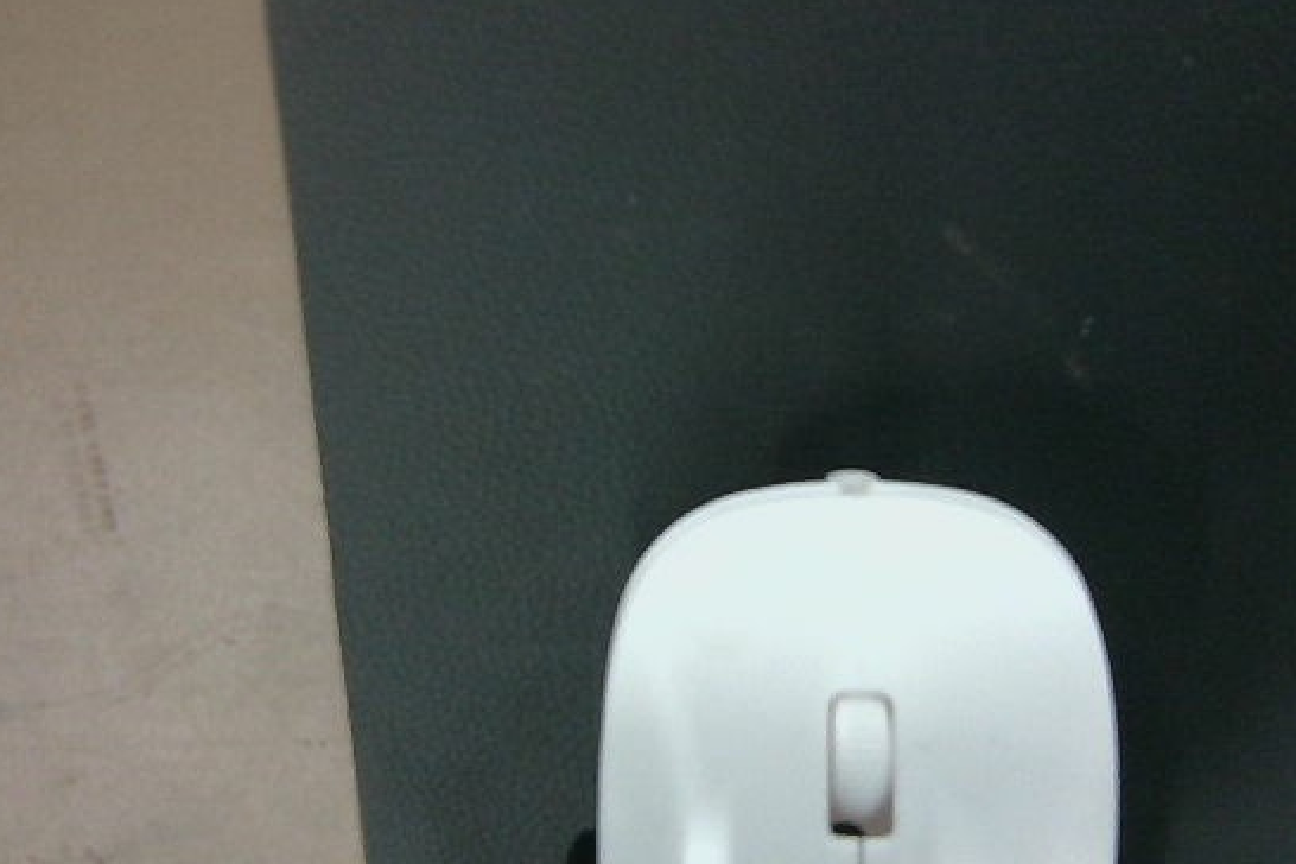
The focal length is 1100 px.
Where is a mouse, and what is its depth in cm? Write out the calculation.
Position in the image: (855, 834)
Endpoints: (601, 761), (1116, 761)
Span in pixels = 1116 − 601 = 515 px
Physical span ≈ 5.6 cm
Depth = focal length × physical span ÷ span in pixels = 1100 × 5.6 ÷ 515 = 12.0 cm
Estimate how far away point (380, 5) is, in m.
0.135
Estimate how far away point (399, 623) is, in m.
0.157
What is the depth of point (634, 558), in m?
0.154
